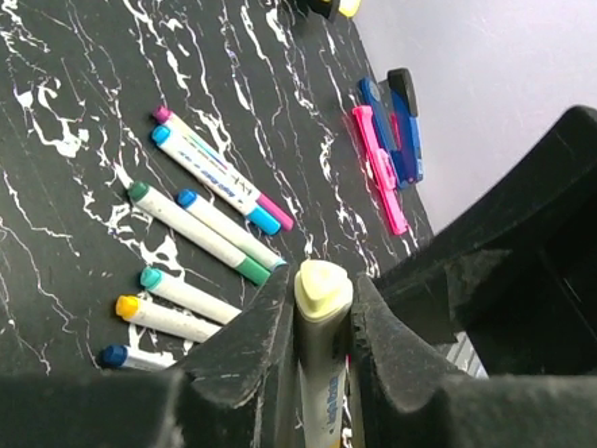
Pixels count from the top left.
| the spot at pixel (316,176)–the spot at pixel (150,275) distance (metres) | 0.246 |
| d(the spot at pixel (124,408), the spot at pixel (580,226)) (metres) | 0.170 |
| the spot at pixel (353,254) depth from viewpoint (metres) | 0.528 |
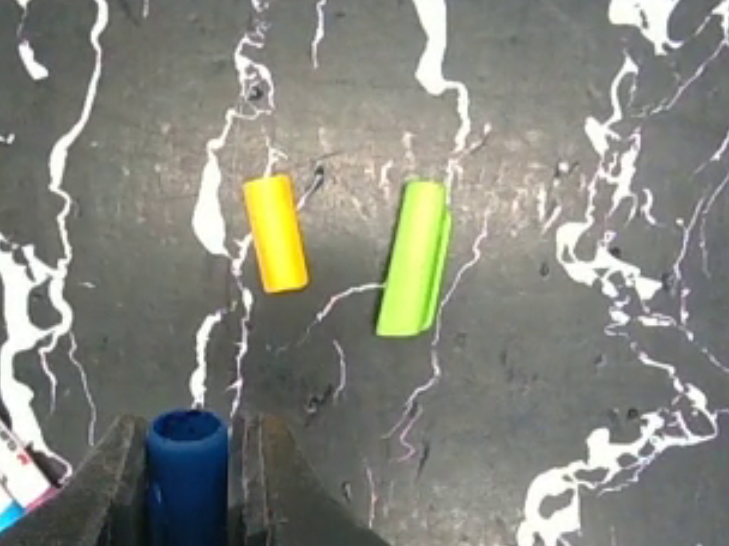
| the spot at pixel (667,439)–the spot at pixel (65,470) distance (metres) | 0.167 |
| d(the spot at pixel (401,472), the spot at pixel (519,185)) (metres) | 0.085 |
| the spot at pixel (65,470) depth from viewpoint (metres) | 0.257 |
